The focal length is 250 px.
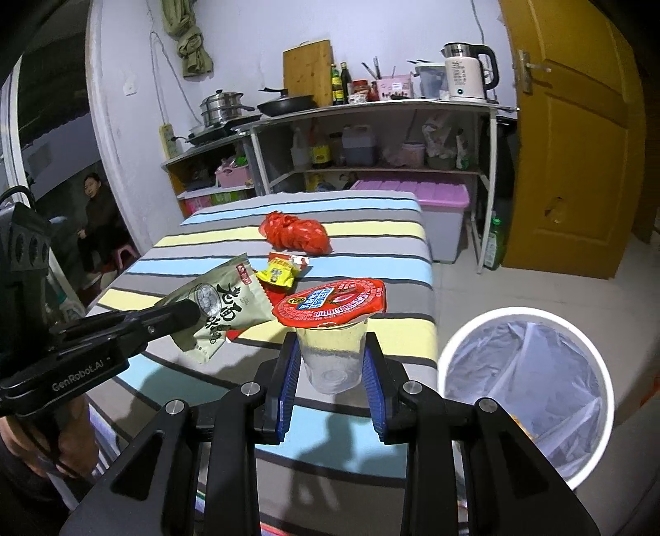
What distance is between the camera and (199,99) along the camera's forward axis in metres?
1.329

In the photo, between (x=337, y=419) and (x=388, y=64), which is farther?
(x=388, y=64)

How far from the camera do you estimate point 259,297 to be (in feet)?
0.616

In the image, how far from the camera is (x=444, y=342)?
0.795 meters

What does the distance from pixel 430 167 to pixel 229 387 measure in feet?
3.980

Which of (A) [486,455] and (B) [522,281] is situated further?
(B) [522,281]

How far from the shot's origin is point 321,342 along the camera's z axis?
0.097m

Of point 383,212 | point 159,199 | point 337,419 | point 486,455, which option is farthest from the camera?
point 159,199

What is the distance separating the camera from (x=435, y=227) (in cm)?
100.1

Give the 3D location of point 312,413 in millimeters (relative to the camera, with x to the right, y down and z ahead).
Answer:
(-12, 104, 175)

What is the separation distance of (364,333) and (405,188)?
3.616 ft

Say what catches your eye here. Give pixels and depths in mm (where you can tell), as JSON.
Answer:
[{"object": "striped bench", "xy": [371, 247], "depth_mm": 347}, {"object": "red foil lid", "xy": [331, 304], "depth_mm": 98}, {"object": "clear liner", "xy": [524, 391]}]

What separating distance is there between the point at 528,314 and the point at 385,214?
0.283 m

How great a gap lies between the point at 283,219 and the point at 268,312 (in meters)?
0.203

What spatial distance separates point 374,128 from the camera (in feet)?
3.827

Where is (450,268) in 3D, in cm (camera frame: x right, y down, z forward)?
(56.4, -4.1, 108.1)

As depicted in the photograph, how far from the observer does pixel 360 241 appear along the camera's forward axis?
1.191 feet

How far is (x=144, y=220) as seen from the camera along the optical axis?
123.0 cm
